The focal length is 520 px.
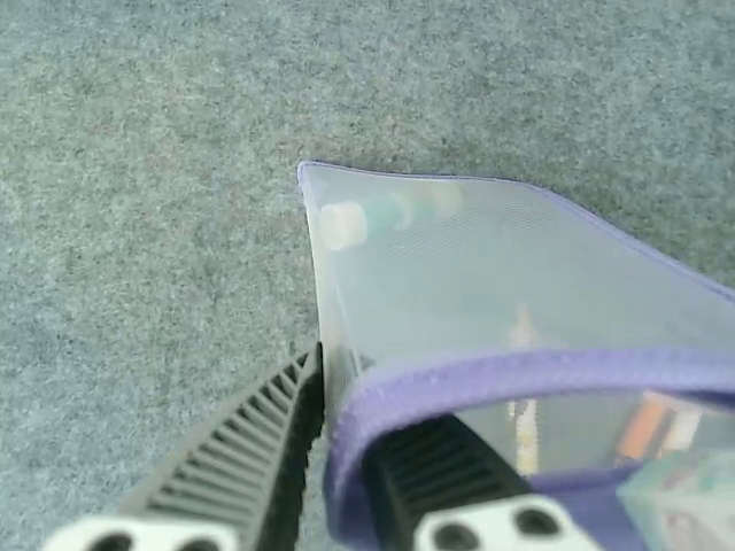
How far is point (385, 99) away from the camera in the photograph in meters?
0.298

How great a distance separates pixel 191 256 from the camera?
0.917ft

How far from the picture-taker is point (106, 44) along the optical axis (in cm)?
29.5

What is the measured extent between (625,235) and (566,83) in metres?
0.096

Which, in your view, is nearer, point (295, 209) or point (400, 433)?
point (400, 433)

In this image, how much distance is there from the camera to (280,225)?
284 millimetres

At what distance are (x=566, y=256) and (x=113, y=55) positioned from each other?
0.902 feet

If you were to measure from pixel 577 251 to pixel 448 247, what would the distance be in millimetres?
71

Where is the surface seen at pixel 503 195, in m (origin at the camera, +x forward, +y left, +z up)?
(0.283, -0.076, 0.044)

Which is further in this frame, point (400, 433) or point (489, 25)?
point (489, 25)

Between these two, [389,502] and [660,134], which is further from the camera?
[660,134]

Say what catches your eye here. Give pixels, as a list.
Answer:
- clear pouch [482, 287]

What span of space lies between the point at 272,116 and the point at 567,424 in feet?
0.747

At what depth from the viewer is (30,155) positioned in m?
0.284

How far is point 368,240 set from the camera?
0.868 feet

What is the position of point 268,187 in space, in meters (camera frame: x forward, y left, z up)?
(0.287, 0.054, 0.049)

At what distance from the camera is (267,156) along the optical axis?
290 millimetres

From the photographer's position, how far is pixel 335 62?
0.983 ft
